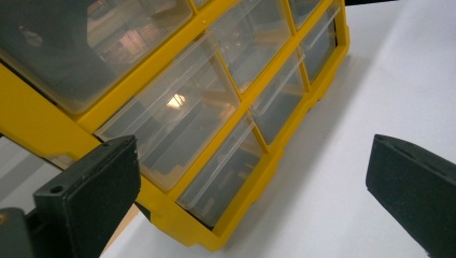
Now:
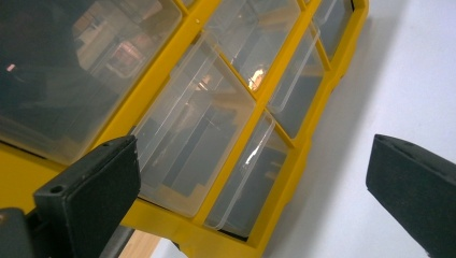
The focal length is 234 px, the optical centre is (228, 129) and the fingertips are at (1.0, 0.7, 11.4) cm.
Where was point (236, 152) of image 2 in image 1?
[216, 142]
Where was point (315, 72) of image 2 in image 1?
[296, 91]
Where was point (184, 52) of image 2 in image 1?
[185, 46]
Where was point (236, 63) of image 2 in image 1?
[230, 68]
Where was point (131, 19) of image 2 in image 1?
[145, 10]
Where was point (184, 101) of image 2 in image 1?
[174, 91]
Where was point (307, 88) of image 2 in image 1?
[286, 104]
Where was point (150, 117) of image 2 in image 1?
[139, 100]
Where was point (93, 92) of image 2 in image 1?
[94, 67]
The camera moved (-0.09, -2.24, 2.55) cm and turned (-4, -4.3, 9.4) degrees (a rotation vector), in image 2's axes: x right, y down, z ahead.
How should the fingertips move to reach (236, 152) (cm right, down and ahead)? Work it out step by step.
Same point in image 1: (216, 142)
Lens distortion: small
Without the rotation = (216, 142) rotated by (4, 4.3, -9.4) degrees = (234, 126)
Disparity in y = 126 - 152 = -26 px
Pixels from centre = 126 - 129 = -3 px
Depth = (focal length · move down - pixels from centre · move ahead) / disparity = (234 · (-2.24) - (-3) · 2.55) / (-26) = (-524.16 - (-7.65)) / (-26) = -516.51 / (-26) = 19.9 cm
Right of the camera = (x - centre x) · depth / focal length = (236 - 228) · 19.9 / 234 = 0.7 cm
Down from the camera = (y - centre y) · depth / focal length = (152 - 129) · 19.9 / 234 = 2.0 cm
Offset = (right, down, depth) - fingertips = (0.7, 2.0, 19.9) - (1.0, 0.7, 11.4) = (-0.3, 1.3, 8.5) cm
Would closing now pinch that exact spot? no
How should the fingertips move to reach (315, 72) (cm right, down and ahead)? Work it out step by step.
Same point in image 1: (296, 91)
Lens distortion: small
Without the rotation = (296, 91) rotated by (4, 4.3, -9.4) degrees = (308, 60)
Disparity in y = 60 - 72 = -12 px
Pixels from centre = 60 - 129 = -69 px
Depth = (focal length · move down - pixels from centre · move ahead) / disparity = (234 · (-2.24) - (-69) · 2.55) / (-12) = (-524.16 - (-175.95)) / (-12) = -348.21 / (-12) = 29.0 cm
Right of the camera = (x - centre x) · depth / focal length = (315 - 228) · 29.0 / 234 = 10.8 cm
Down from the camera = (y - centre y) · depth / focal length = (72 - 129) · 29.0 / 234 = -7.1 cm
Offset = (right, down, depth) - fingertips = (10.8, -7.1, 29.0) - (1.0, 0.7, 11.4) = (9.8, -7.8, 17.6) cm
Would closing now pinch that exact spot? no
